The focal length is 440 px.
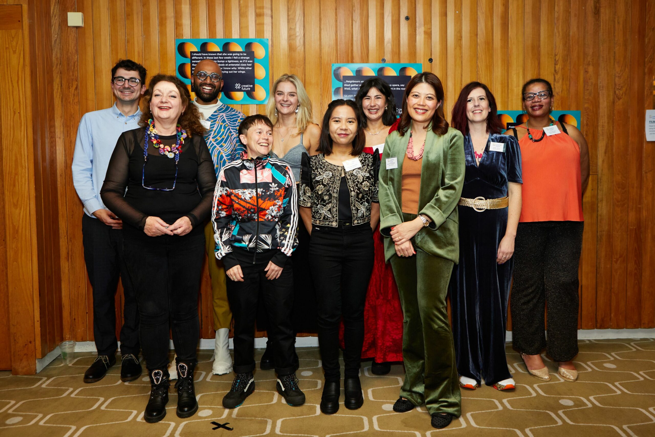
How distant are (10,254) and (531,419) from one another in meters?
3.43

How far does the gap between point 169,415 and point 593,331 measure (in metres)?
3.32

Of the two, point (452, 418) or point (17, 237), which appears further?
point (17, 237)

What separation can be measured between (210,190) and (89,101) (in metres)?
1.60

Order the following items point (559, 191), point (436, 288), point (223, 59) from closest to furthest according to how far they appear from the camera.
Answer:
point (436, 288) → point (559, 191) → point (223, 59)

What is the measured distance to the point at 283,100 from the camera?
118 inches

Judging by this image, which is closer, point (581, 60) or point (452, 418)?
point (452, 418)

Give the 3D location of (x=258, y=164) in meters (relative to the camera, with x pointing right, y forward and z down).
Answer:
(-0.39, 2.48, -0.30)

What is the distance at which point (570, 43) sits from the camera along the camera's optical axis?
3500mm

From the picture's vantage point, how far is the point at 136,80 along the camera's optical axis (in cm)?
309

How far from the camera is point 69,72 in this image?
3365 millimetres

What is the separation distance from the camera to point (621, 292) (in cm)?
365

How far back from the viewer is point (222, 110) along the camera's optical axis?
3.06 metres

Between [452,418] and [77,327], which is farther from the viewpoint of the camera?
[77,327]

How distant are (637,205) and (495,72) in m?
1.59

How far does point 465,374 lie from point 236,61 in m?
2.75

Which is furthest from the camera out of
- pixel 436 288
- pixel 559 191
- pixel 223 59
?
pixel 223 59

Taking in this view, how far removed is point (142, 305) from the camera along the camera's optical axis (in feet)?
8.00

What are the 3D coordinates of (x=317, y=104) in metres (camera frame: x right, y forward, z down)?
(-0.08, 3.49, -0.90)

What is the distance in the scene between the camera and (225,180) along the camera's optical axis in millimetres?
2463

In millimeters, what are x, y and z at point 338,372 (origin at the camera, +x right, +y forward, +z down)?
(65, 2535, 884)

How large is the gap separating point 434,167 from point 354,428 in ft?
4.65

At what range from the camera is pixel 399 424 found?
2330 mm
